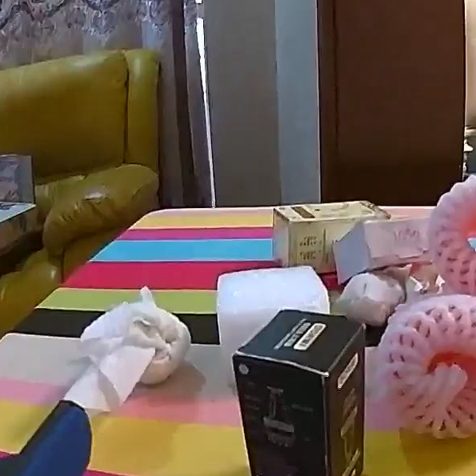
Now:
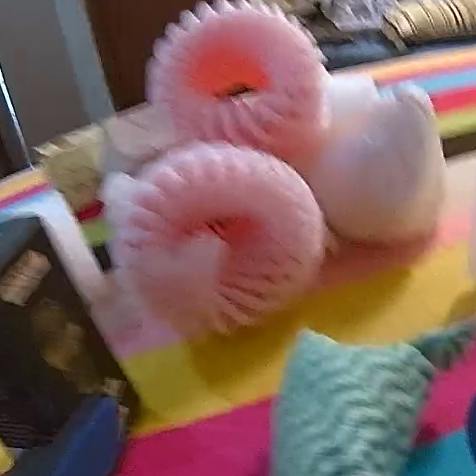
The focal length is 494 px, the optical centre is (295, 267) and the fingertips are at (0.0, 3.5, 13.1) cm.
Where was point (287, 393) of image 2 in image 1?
out of view
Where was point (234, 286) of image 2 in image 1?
[458, 407]
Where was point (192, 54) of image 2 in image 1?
[470, 213]
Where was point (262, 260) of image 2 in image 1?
out of view
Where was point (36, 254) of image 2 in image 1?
[357, 355]
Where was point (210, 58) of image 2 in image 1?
out of view
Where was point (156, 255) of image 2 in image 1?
[416, 371]
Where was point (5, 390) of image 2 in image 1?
[291, 441]
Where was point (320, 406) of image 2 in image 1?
out of view
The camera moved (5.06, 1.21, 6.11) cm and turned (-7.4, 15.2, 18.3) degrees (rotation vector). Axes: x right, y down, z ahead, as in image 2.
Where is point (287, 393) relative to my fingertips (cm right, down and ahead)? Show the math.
Same point in image 1: out of view, so can't triangulate
Estimated depth ≈ 12.1 cm
Right of the camera = (x − centre x) × depth / focal length = (287 − 295) × 12.1 / 494 = -0.2 cm
Down from the camera = (y − centre y) × depth / focal length = (393 − 267) × 12.1 / 494 = 3.1 cm
Offset = (right, down, depth) − fingertips = (-0.2, 3.1, 12.1) − (0.0, 3.5, 13.1) = (-0.2, -0.4, -1.0) cm
If I closed now, would that point be between the fingertips? yes
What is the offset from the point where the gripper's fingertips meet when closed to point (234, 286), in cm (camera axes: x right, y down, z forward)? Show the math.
Same point in image 1: (458, 407)
Lens distortion: too large to triangulate
Estimated depth ≈ 17.5 cm
Right of the camera = (x − centre x) × depth / focal length = (234 − 295) × 17.5 / 494 = -2.2 cm
Down from the camera = (y − centre y) × depth / focal length = (286 − 267) × 17.5 / 494 = 0.7 cm
Offset = (right, down, depth) − fingertips = (-2.2, 0.7, 17.5) − (0.0, 3.5, 13.1) = (-2.2, -2.8, 4.4) cm
If I closed now, would that point be between the fingertips? no
